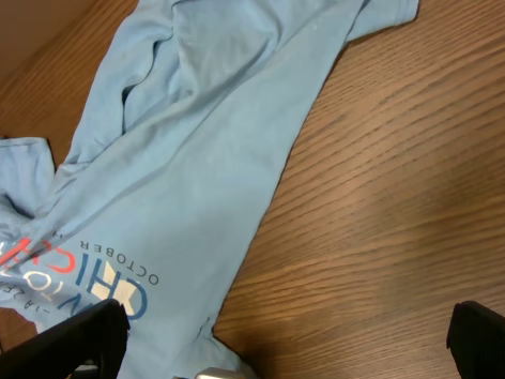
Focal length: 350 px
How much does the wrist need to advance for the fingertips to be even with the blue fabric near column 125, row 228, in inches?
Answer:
12.0
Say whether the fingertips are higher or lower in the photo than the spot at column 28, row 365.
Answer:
higher
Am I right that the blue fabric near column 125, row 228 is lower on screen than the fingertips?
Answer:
no
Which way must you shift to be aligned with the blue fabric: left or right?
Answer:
left
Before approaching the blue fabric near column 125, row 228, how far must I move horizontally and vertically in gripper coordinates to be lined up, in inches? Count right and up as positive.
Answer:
-8.2, -6.1
